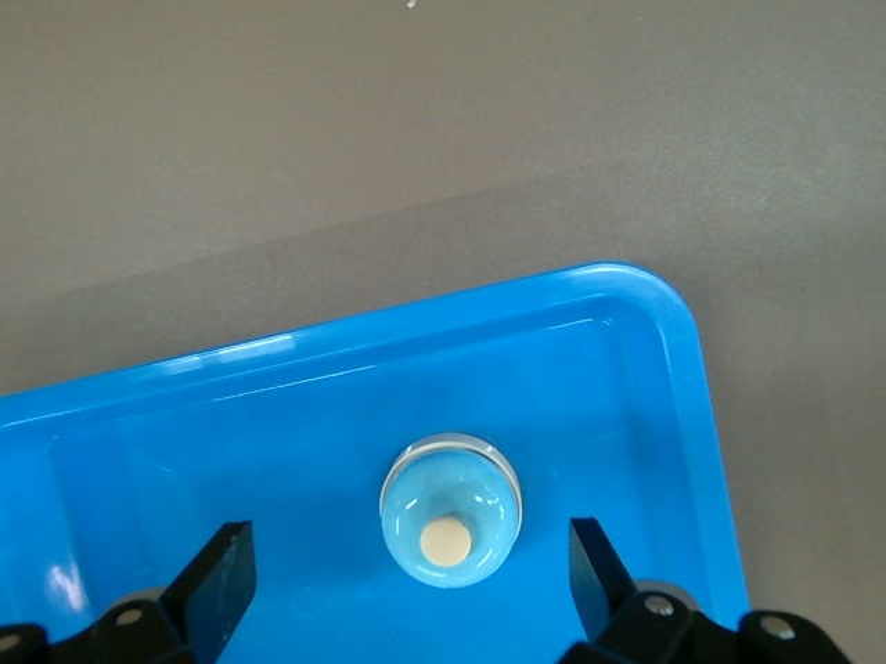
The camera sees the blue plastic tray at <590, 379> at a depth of 24 cm.
